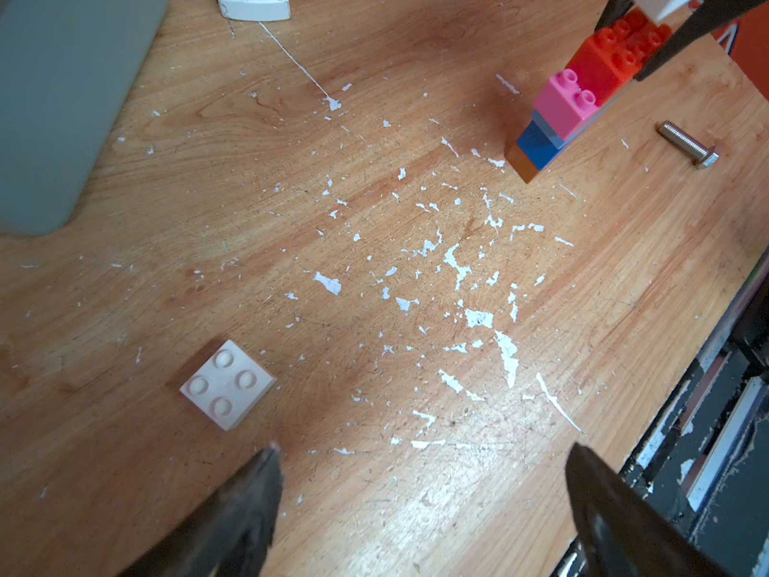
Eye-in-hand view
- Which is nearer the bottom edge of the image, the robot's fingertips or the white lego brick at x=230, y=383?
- the robot's fingertips
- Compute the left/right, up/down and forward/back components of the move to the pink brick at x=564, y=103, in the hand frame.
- right by 0.087 m, up by 0.089 m, forward by 0.158 m
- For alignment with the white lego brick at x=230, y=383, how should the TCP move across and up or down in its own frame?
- left by 0.102 m, down by 0.037 m
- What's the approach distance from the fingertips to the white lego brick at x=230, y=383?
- 0.068 m
